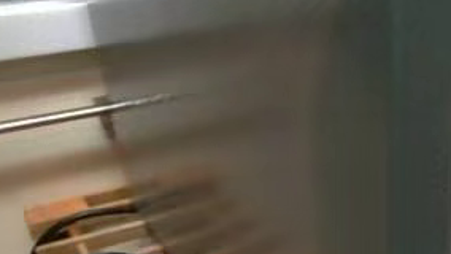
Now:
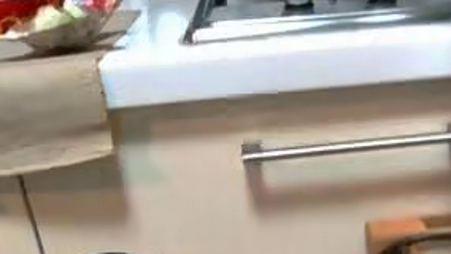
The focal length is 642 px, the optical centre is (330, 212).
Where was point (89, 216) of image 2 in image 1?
out of view
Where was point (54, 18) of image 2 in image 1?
out of view
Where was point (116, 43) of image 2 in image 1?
out of view
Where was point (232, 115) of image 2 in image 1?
out of view
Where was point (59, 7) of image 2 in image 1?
out of view
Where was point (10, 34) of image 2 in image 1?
out of view
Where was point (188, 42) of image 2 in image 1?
out of view
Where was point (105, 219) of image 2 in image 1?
out of view
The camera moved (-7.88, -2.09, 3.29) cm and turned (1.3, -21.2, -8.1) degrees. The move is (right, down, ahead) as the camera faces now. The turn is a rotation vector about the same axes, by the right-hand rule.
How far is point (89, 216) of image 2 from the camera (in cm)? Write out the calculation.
In image 1: out of view, so can't triangulate
Depth by eye ≈ 54.8 cm
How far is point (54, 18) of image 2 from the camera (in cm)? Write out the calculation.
In image 1: out of view, so can't triangulate
Depth by eye ≈ 50.0 cm
